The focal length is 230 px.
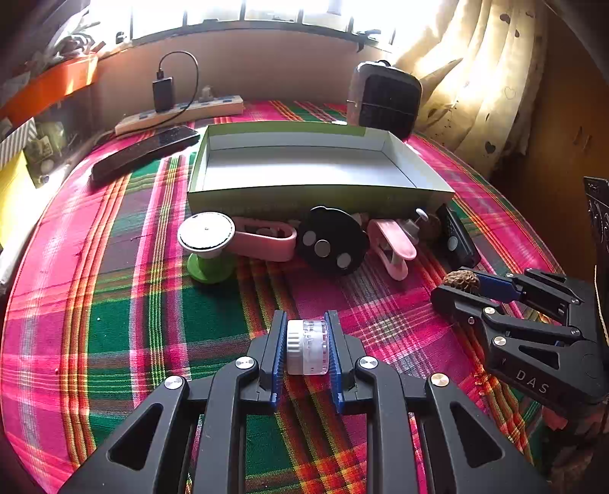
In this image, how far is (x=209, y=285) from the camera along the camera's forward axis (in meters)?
0.138

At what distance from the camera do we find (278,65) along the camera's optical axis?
0.424 metres

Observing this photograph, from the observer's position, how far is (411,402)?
61 mm

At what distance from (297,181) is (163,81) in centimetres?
35.0

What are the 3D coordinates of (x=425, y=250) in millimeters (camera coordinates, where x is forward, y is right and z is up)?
(184, 105, 6)

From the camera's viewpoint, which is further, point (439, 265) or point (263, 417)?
point (439, 265)

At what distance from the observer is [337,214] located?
0.145 meters

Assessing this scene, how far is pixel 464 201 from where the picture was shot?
0.868 feet

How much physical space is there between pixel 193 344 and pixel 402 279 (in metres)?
0.140

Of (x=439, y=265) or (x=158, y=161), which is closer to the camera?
(x=439, y=265)

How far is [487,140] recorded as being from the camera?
611mm

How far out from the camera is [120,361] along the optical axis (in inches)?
3.72

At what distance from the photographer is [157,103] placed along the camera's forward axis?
0.981 ft

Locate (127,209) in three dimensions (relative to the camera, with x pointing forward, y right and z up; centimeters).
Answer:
(17.4, -16.9, 4.7)

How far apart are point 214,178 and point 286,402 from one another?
0.201 meters

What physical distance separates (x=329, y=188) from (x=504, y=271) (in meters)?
0.212

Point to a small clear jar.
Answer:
(307,347)

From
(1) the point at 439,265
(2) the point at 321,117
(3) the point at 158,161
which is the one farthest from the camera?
(2) the point at 321,117
